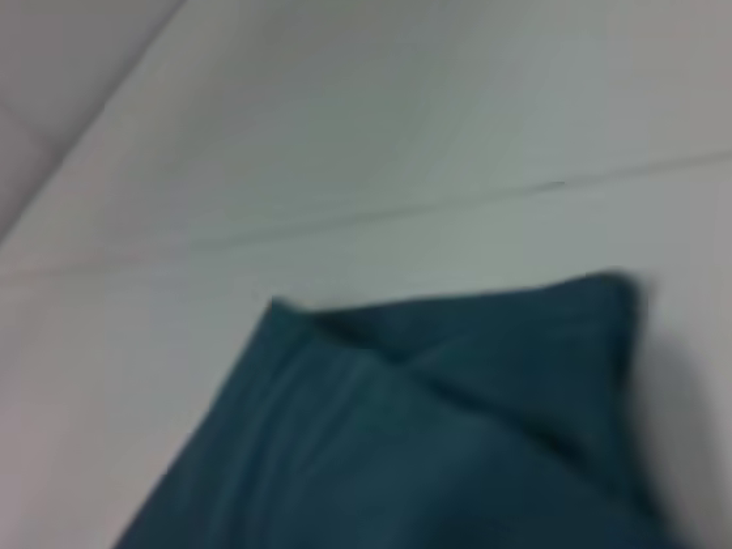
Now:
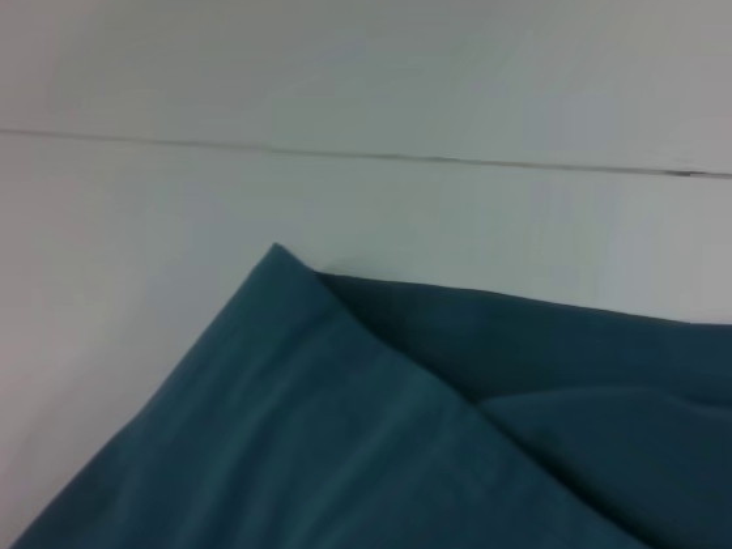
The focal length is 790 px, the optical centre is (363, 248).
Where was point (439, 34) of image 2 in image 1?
[384, 118]
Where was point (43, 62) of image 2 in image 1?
[104, 210]
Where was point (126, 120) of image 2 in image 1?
[169, 239]
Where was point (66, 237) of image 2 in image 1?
[136, 334]
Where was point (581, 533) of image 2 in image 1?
[452, 419]
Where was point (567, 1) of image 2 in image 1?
[472, 71]
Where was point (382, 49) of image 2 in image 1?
[345, 139]
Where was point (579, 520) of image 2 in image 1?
[452, 413]
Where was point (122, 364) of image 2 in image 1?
[185, 412]
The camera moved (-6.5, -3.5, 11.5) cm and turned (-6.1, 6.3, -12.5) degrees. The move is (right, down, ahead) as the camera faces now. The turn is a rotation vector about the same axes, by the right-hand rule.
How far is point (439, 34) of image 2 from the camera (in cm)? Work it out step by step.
Same point in image 1: (384, 118)
Lens distortion: small
With the camera's turn undone = (384, 118) rotated by (6.1, -6.3, 12.5) degrees = (335, 28)
Disparity in x = 335 - 439 = -104 px
Pixels from centre = 335 - 363 = -28 px
Depth = (focal length · move right - pixels from centre · move ahead) / disparity = (790 · (-6.5) - (-28) · 11.5) / (-104) = (-5135 - (-322)) / (-104) = -4813 / (-104) = 46.3 cm
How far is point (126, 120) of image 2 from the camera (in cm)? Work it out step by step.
Same point in image 1: (169, 239)
Lens distortion: small
With the camera's turn undone = (169, 239) rotated by (6.1, -6.3, 12.5) degrees = (88, 100)
Disparity in x = 88 - 126 = -38 px
Pixels from centre = 88 - 363 = -275 px
Depth = (focal length · move right - pixels from centre · move ahead) / disparity = (790 · (-6.5) - (-275) · 11.5) / (-38) = (-5135 - (-3162.5)) / (-38) = -1972.5 / (-38) = 51.9 cm
